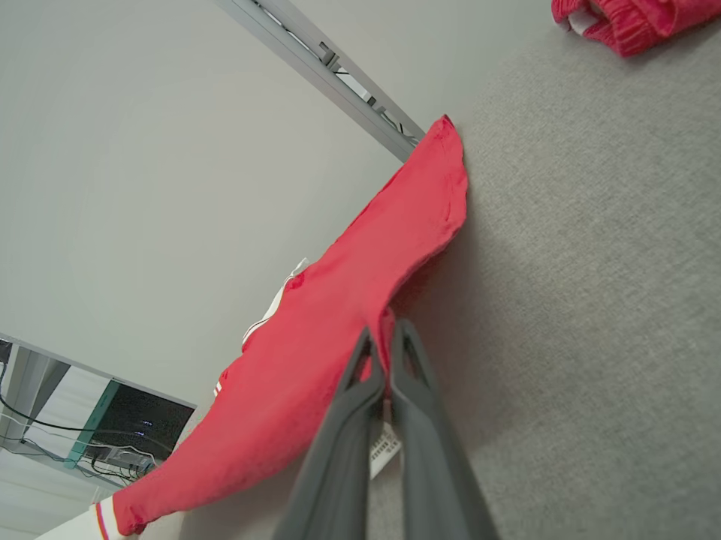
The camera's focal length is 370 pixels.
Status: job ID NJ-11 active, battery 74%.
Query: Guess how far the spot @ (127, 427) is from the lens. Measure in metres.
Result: 1.484
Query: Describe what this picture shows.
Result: A gray gripper is pinching a red garment with white trim over a gray surface, with another piece of red cloth in the top right corner and some cables in the background.
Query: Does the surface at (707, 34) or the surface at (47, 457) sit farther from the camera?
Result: surface at (47, 457)
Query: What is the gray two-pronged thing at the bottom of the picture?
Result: It is the gripper, with two gray fingers.
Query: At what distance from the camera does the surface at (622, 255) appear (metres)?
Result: 0.141
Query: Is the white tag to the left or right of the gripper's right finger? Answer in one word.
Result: Left
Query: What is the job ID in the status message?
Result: The job ID is NJ-11.
